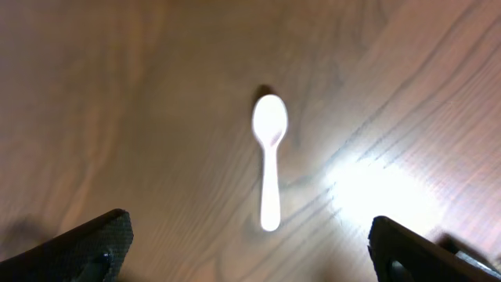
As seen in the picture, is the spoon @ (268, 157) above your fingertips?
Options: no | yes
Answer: yes
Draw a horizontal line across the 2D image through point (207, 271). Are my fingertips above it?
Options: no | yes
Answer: yes
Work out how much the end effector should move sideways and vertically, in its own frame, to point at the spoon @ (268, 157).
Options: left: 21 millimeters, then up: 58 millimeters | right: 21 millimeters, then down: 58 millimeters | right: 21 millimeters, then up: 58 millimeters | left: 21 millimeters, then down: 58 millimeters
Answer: right: 21 millimeters, then down: 58 millimeters
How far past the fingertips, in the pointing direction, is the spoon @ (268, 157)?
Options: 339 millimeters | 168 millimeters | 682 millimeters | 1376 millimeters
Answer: 168 millimeters
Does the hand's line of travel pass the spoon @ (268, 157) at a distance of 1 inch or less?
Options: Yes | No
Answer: No
